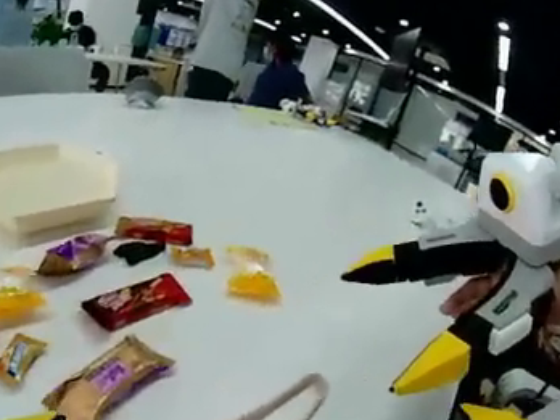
- Taking depth into account, what's the distance between the point at (443, 378) and the point at (472, 311)? Tell me briefly.
- 0.046 m or so.
- What's the distance between the point at (140, 419) and the point at (250, 232)? Tell me briefly.
- Roughly 0.286 m in a straight line.
- Is it the point at (443, 378) or the point at (250, 232) that's closer to the camera? Tell me briefly.
- The point at (443, 378).
- Are the camera and the point at (140, 419) more than 0.075 m apart?
- yes
